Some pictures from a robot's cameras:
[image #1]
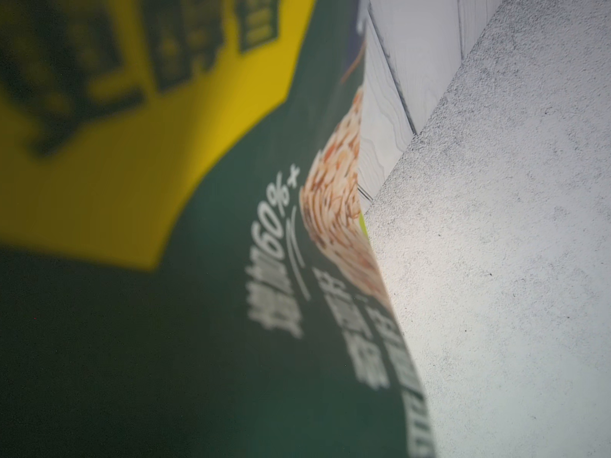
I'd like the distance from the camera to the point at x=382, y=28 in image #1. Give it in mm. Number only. 365
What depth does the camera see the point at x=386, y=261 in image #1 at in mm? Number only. 490
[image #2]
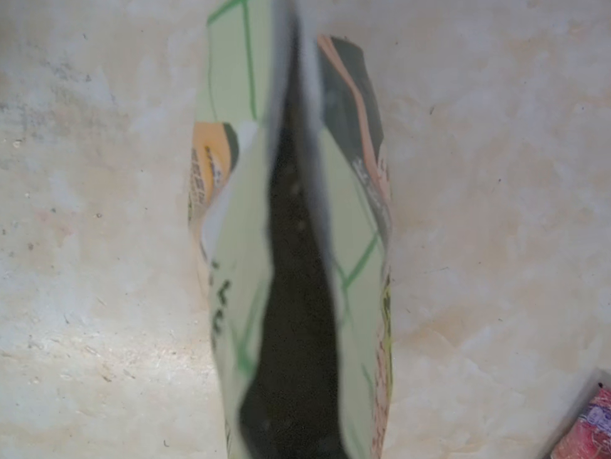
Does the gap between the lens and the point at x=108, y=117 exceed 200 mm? Yep
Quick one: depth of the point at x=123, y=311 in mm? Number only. 266
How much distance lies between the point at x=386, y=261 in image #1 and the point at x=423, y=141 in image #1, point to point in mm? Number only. 211
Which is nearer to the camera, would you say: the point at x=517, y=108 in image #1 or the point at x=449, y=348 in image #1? point at x=517, y=108 in image #1
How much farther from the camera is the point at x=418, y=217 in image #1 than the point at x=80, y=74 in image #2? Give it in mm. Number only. 235
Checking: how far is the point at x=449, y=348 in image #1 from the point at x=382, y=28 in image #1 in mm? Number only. 513
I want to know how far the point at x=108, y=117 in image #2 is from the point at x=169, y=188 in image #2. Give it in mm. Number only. 48
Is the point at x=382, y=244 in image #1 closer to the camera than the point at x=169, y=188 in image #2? Nope
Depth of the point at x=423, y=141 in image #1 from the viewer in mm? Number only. 457
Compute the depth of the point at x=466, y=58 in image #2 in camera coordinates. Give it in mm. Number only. 239
